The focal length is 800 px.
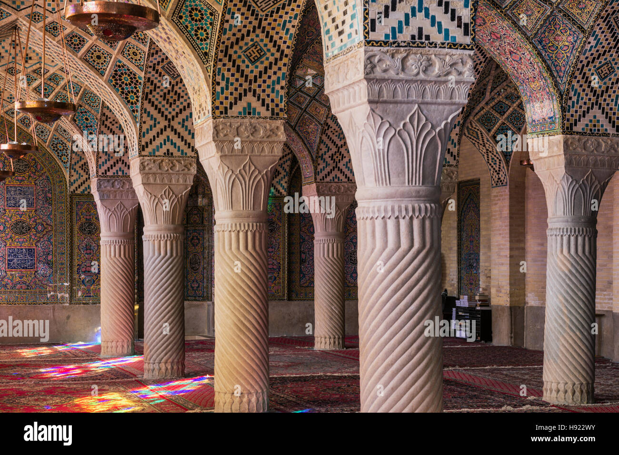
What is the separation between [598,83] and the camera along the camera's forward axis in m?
7.73

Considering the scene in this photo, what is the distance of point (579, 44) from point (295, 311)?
9209mm

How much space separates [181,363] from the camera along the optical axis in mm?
9000

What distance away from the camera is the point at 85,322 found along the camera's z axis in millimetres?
14695

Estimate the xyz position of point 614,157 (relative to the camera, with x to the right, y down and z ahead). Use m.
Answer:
(2.91, -0.67, 7.62)

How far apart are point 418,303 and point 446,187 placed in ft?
20.4

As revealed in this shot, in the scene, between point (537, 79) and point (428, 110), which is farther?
point (537, 79)

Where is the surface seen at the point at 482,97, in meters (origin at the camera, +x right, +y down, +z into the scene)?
(2.62, -1.97, 12.11)

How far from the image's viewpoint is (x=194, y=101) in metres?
7.33

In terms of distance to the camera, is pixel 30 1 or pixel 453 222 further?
pixel 453 222

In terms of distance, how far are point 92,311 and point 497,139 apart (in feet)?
25.9

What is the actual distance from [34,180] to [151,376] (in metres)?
7.05

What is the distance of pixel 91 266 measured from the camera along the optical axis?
1482 cm

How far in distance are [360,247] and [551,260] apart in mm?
3912

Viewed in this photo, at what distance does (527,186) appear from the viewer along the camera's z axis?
13312 millimetres

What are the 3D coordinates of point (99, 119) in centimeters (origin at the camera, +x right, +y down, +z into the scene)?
(-299, -154, 1132)

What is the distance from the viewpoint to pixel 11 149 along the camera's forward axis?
8578 millimetres

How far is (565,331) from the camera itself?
737 centimetres

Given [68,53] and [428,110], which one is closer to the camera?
[428,110]

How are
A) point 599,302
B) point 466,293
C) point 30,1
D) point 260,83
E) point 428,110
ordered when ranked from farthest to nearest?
point 466,293 → point 599,302 → point 30,1 → point 260,83 → point 428,110

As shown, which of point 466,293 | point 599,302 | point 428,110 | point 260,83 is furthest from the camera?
point 466,293

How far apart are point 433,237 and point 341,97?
93 centimetres

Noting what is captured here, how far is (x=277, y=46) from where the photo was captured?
693cm
